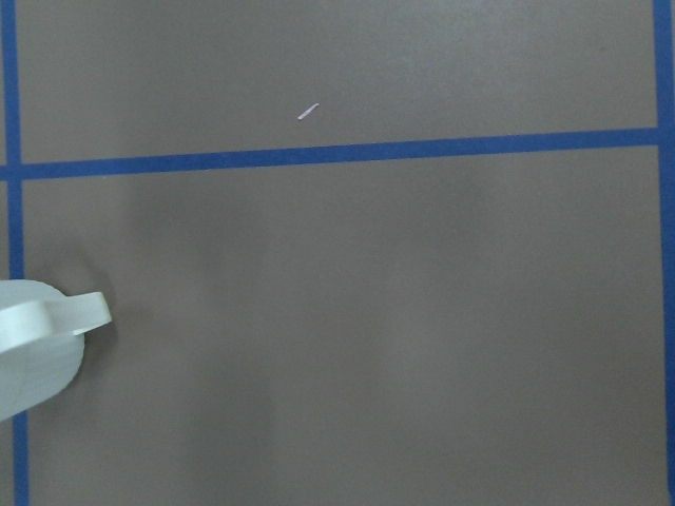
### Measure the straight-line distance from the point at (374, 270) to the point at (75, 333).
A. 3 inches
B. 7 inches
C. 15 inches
B.

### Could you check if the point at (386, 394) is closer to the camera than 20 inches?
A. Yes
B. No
A.

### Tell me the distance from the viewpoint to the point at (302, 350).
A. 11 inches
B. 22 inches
A.

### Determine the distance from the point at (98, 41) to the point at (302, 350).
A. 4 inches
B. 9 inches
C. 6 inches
B.

